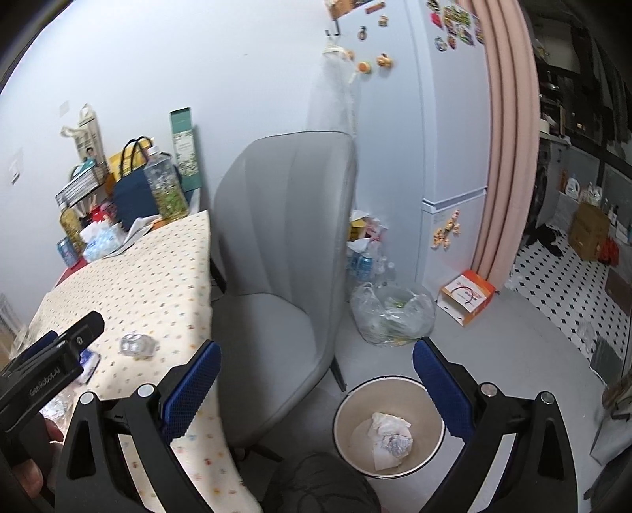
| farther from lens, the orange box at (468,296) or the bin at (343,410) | The orange box. |
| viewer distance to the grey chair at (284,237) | 62.2 cm. |
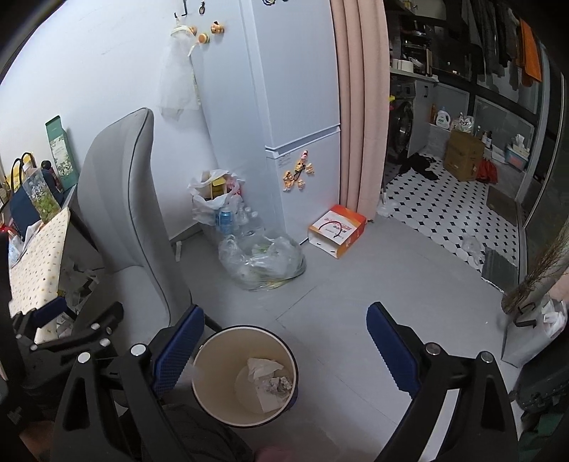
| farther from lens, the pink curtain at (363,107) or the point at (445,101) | The point at (445,101). |
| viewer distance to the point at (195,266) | 115.6 cm. |
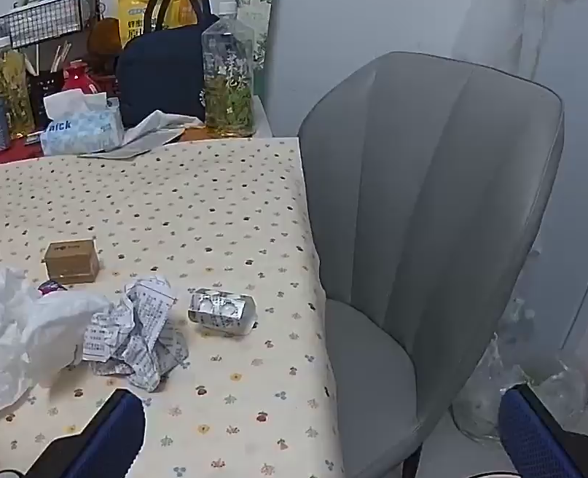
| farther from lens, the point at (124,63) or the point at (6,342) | The point at (124,63). |
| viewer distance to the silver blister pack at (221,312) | 31.0 cm. |
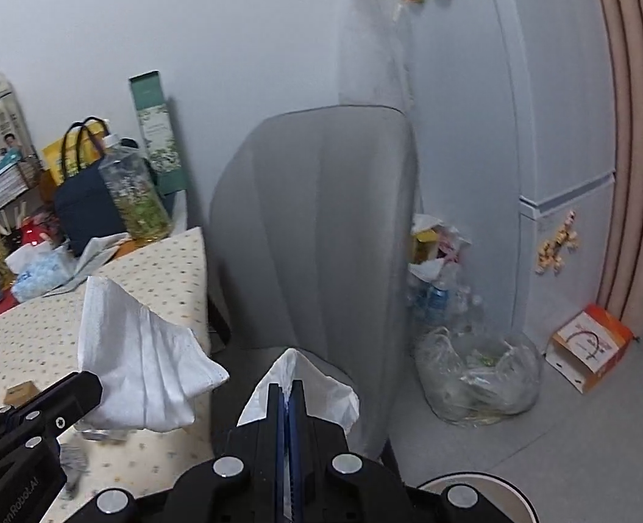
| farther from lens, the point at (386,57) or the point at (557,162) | The point at (386,57). |
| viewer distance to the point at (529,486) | 73.3 cm. |
